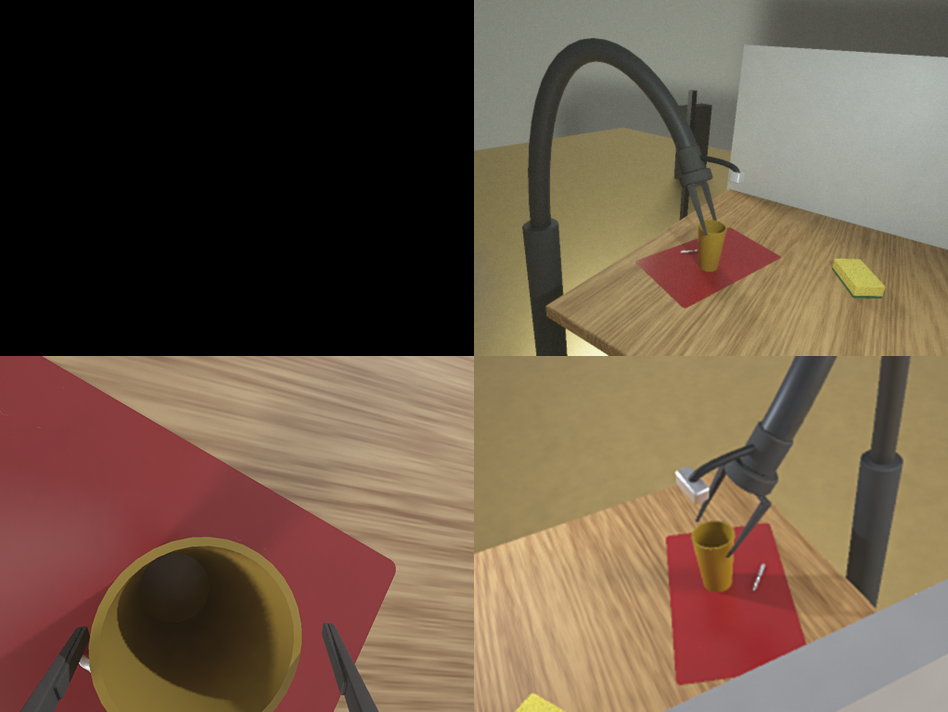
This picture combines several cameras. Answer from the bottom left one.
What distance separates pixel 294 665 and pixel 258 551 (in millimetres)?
119

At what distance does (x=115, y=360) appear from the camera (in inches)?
8.45

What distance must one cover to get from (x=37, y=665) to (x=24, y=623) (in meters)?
0.03

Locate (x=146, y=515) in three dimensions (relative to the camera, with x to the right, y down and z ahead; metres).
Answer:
(-0.057, -0.012, 0.221)

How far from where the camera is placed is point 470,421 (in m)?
0.28

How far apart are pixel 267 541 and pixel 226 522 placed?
0.103 ft

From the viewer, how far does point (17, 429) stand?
0.662 ft

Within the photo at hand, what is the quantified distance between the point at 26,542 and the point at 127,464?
74mm

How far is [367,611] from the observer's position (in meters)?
0.26

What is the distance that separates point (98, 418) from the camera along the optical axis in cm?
21.3

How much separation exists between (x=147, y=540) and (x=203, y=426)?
82 mm

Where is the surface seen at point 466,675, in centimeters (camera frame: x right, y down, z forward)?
(18.2, 11.2, 28.8)

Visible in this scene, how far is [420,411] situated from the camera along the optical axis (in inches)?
10.70

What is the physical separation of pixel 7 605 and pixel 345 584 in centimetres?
21.6

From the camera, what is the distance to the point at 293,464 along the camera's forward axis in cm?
24.6

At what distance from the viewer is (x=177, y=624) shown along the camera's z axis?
0.22 m

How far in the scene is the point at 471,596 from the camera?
28.8 centimetres

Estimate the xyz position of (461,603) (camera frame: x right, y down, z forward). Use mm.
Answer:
(177, 54, 285)
